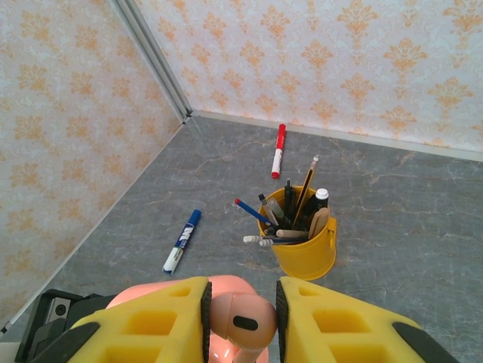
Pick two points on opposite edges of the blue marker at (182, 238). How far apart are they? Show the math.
Physical size ≈ 12.9 cm
Opposite edges: (166, 272), (198, 209)
Size in the image = sqrt((198 - 166)^2 + (272 - 209)^2) = 71 px
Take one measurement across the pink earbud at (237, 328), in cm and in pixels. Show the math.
Physical size ≈ 1.9 cm
Opposite edges: (211, 328), (276, 328)
Size in the image = 276 - 211 = 65 px
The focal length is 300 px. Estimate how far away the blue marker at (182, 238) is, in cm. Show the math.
Depth = focal length * physical size / size in the image = 300 * 12.9 / 71 = 54.5 cm
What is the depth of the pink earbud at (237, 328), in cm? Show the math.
Depth = focal length * physical size / size in the image = 300 * 1.9 / 65 = 8.8 cm
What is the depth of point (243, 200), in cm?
57.8
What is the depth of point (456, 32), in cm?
39.7
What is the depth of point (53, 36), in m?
0.573
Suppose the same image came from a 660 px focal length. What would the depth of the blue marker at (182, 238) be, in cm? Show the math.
Depth = focal length * physical size / size in the image = 660 * 12.9 / 71 = 119.9 cm
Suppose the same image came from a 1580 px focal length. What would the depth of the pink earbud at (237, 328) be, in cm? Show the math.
Depth = focal length * physical size / size in the image = 1580 * 1.9 / 65 = 46.2 cm
